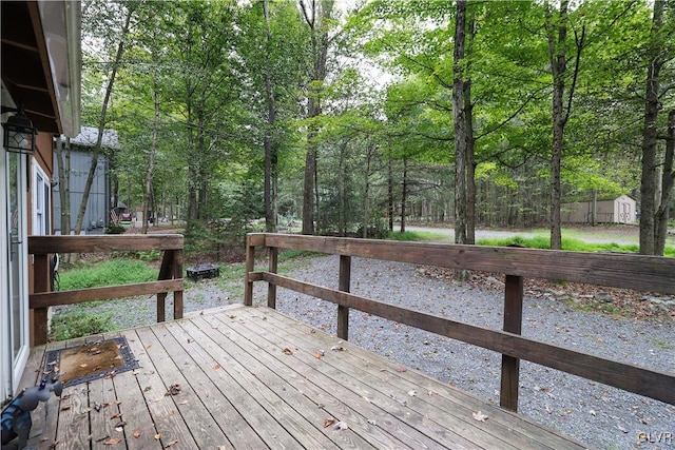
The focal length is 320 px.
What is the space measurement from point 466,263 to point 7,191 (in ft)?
10.0

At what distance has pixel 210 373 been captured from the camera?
2.37 m

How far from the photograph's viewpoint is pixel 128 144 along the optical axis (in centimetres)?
1142

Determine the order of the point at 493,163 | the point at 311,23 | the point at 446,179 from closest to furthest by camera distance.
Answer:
the point at 493,163 < the point at 311,23 < the point at 446,179

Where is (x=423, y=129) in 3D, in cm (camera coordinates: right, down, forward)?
(255, -285, 956)

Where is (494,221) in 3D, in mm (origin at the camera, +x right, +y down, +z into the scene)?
(11555, -233, 23781)

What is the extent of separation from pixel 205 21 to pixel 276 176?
5903 millimetres

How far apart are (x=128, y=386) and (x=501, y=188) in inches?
908

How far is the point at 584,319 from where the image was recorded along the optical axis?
550 centimetres

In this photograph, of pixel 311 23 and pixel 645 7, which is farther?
pixel 311 23

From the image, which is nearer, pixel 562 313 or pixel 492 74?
pixel 562 313

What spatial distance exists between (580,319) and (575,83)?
5.06 meters

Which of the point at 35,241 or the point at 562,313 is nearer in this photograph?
the point at 35,241

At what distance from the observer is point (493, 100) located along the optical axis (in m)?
8.05

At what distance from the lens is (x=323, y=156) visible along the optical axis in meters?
14.4

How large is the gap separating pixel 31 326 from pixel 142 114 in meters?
10.7

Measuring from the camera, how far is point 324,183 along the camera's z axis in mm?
15625

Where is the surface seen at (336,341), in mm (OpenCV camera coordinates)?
(-5, 1087, 2994)

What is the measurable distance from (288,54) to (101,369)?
11.5m

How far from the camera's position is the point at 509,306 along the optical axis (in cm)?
190

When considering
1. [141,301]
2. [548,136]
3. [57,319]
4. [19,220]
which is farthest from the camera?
[548,136]

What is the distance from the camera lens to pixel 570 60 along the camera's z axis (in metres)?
7.14

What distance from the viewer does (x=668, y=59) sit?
19.5 ft
